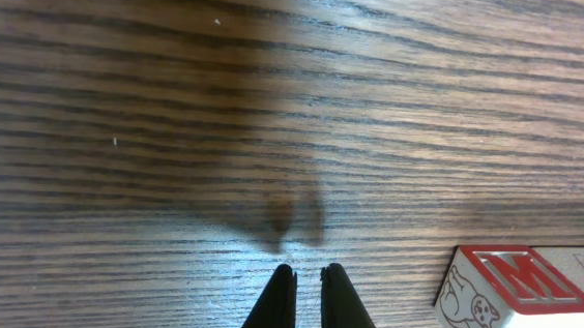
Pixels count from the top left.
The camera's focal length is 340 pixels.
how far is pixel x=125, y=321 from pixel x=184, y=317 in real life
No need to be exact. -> 2 centimeters
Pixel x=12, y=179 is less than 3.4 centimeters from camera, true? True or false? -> False
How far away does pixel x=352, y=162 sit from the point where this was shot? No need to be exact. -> 10 centimeters
